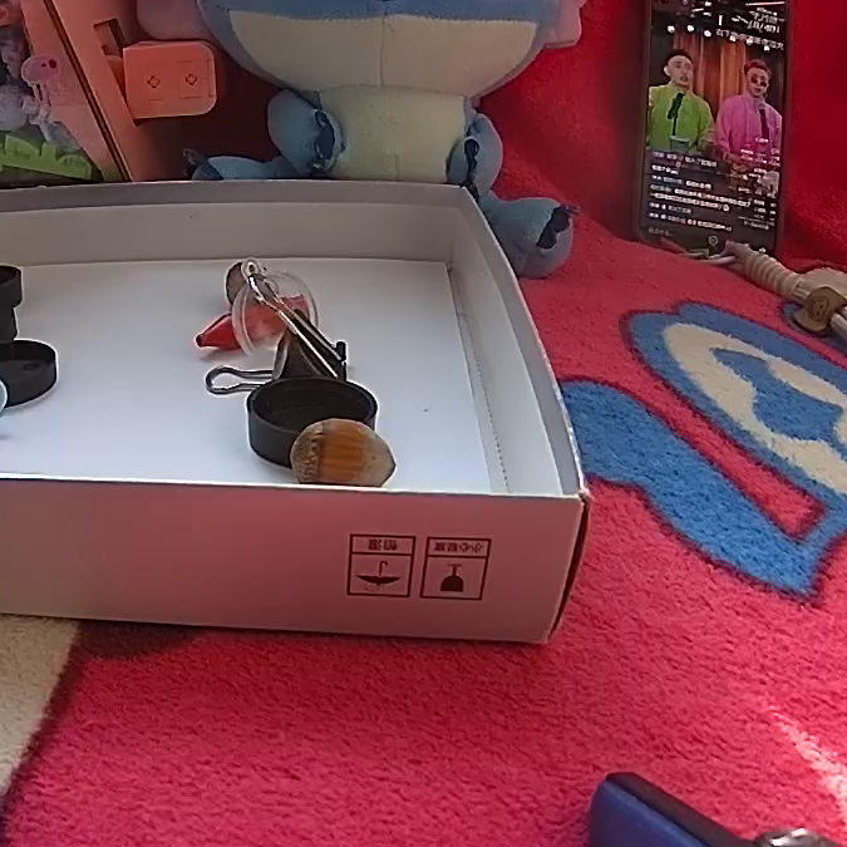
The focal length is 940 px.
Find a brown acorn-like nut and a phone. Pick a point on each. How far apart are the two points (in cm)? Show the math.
Brown acorn-like nut: at (336, 451), depth ≈ 21.0 cm
Phone: at (713, 112), depth ≈ 38.4 cm
Difference in the image plane ≈ 27.0 cm
Depth difference = 38.4 - 21.0 = 17.4 cm
Distance = √(difference in the image plane² + depth difference²) = √(27.0² + 17.4²) = 32.1 cm
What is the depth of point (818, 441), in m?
0.247
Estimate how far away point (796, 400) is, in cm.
26.5
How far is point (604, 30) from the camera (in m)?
0.385
